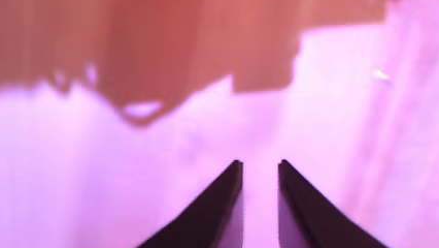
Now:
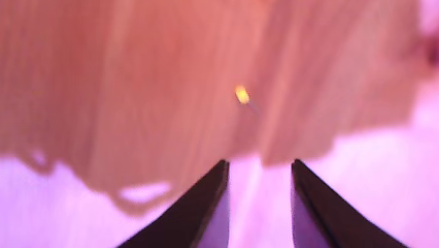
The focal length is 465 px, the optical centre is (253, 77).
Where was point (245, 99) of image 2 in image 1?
[382, 76]
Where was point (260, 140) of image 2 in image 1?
[391, 104]
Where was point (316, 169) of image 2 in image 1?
[430, 123]
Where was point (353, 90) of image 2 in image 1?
out of view
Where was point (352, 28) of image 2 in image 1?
out of view
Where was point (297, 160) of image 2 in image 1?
on the gripper
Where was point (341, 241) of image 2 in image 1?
on the gripper
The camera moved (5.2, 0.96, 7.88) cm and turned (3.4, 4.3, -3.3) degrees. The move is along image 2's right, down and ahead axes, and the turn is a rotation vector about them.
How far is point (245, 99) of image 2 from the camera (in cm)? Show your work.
In image 1: (382, 76)
Lens distortion: small
With the camera's turn undone = (382, 76) rotated by (-3.4, -4.3, 3.3) degrees = (344, 110)
Disparity in x = 344 - 245 = 99 px
Pixels from centre = 344 - 253 = 91 px
Depth = (focal length * move right - pixels from centre * move ahead) / disparity = (465 * 5.2 - 91 * 7.88) / 99 = (2418 - 717.08) / 99 = 1700.92 / 99 = 17.2 cm
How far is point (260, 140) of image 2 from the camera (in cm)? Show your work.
In image 1: (391, 104)
Lens distortion: small
With the camera's turn undone = (391, 104) rotated by (-3.4, -4.3, 3.3) degrees = (352, 138)
Disparity in x = 352 - 260 = 92 px
Pixels from centre = 352 - 253 = 99 px
Depth = (focal length * move right - pixels from centre * move ahead) / disparity = (465 * 5.2 - 99 * 7.88) / 92 = (2418 - 780.12) / 92 = 1637.88 / 92 = 17.8 cm
